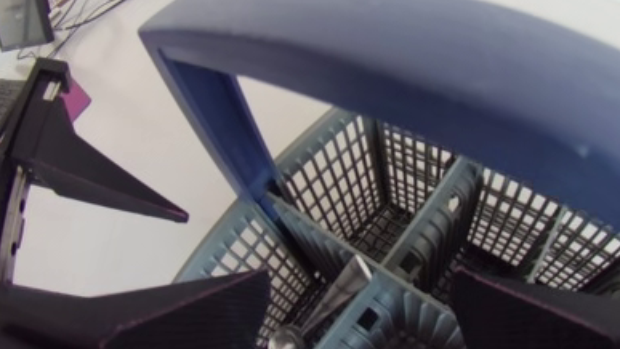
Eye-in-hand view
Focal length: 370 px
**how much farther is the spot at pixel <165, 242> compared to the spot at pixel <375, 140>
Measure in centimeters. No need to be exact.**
10

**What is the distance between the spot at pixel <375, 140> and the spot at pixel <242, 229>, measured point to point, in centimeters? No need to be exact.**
9

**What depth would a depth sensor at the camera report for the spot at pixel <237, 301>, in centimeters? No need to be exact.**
8

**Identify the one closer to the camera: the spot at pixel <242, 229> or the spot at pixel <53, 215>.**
spot at pixel <242, 229>

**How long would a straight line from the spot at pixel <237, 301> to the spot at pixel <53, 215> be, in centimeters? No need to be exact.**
41

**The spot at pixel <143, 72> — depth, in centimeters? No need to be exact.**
48

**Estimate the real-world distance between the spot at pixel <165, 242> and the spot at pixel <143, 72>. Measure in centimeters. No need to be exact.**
30

